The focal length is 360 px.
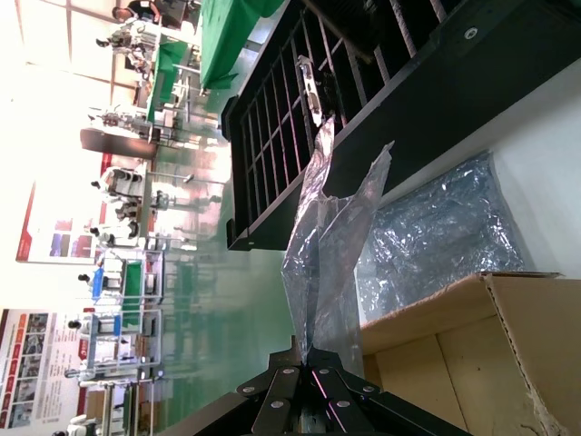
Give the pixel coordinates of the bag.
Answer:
(329, 238)

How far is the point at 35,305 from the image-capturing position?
6463mm

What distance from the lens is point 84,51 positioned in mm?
6900

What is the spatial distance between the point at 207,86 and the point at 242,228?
4.584ft

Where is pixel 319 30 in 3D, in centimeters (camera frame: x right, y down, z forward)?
(5.0, -29.9, 57.1)

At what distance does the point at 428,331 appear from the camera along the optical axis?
423 millimetres

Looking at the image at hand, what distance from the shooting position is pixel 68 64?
712.2 cm

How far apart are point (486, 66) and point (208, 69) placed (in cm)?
165.5

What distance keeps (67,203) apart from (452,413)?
8.241 meters

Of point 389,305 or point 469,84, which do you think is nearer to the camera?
point 469,84

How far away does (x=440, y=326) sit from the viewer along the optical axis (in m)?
0.400

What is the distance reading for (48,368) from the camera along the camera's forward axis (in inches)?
245.17

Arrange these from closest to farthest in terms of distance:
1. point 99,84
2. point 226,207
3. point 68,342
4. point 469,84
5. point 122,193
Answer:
point 469,84
point 226,207
point 122,193
point 68,342
point 99,84

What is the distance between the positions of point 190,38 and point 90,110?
2.921m

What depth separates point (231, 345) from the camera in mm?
3447

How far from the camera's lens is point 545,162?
1.166 ft

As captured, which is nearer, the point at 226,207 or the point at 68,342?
the point at 226,207

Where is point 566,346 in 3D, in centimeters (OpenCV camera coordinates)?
(18.1, 8.5, 22.9)
